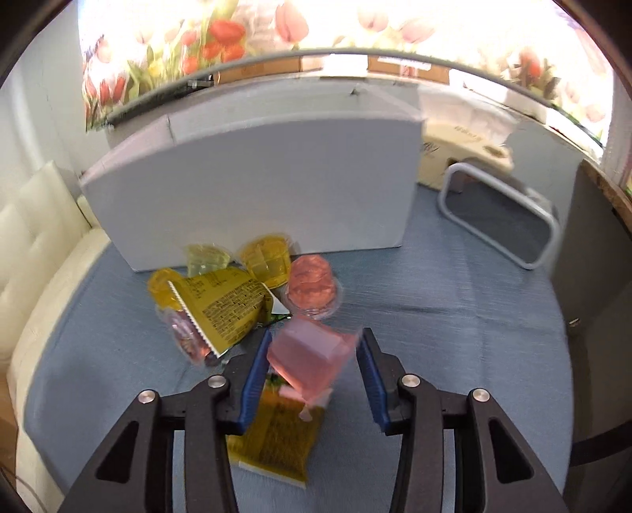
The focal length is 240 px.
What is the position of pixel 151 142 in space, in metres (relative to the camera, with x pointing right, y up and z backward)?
(-0.213, 0.171, -0.233)

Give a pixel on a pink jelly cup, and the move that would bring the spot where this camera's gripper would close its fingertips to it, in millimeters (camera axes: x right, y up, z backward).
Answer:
[310, 357], offset (-2, 1, 33)

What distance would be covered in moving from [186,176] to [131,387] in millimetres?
168

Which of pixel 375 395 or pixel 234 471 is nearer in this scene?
pixel 375 395

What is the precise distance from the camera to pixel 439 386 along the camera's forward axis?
0.131 meters

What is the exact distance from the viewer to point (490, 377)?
0.127m

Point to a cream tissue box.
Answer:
(454, 158)

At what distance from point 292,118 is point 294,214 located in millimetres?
75

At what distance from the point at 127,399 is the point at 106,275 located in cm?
17.0

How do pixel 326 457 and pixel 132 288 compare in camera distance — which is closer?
pixel 326 457

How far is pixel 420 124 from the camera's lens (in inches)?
4.93

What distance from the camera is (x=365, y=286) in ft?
0.620

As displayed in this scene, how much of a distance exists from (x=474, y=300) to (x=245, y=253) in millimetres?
191

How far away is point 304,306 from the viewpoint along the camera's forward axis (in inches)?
6.78

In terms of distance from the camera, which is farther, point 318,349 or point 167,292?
point 167,292

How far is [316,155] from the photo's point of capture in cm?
14.4

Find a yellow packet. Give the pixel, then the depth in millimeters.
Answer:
(279, 442), 104 millimeters

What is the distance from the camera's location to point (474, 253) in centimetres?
20.3

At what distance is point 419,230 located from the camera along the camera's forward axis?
228 mm

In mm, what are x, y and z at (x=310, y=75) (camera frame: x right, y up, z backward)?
(-4, 373, -350)
